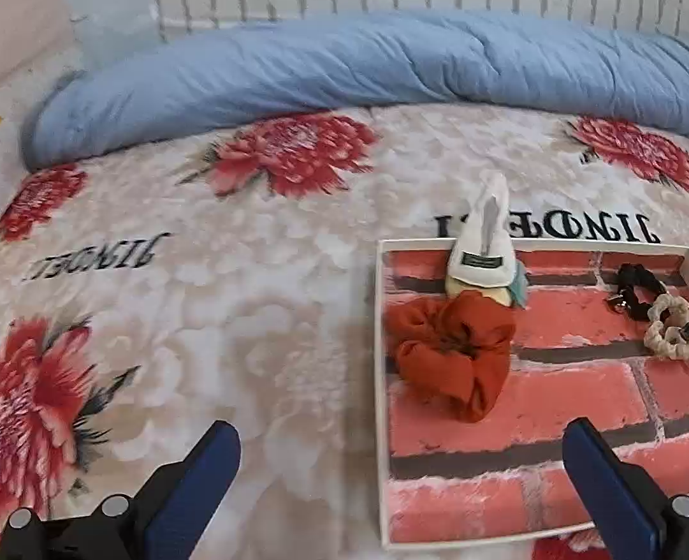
Prompt: In three-dimensional space, how far apart are pixel [390, 110] and pixel [424, 189] in mm? A rough figure will do.
Response: 267

Prompt: Estimate the camera's range to pixel [116, 100]. I need it in mm. A rough figure will do.
Response: 633

Prompt: Is pixel [336, 237] more distant from the camera than 180 mm?
Response: Yes

